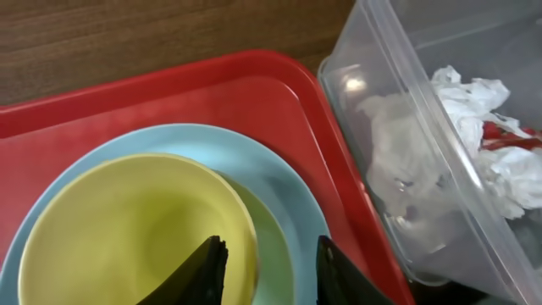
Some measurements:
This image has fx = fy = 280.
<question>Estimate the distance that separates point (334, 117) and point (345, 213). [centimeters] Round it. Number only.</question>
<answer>7</answer>
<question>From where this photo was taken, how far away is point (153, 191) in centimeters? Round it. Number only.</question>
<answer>12</answer>
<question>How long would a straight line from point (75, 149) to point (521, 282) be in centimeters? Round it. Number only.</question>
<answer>25</answer>
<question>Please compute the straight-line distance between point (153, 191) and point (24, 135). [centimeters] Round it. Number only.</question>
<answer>13</answer>
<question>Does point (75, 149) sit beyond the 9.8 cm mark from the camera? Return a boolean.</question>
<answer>True</answer>
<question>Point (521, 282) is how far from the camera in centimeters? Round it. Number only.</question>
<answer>10</answer>
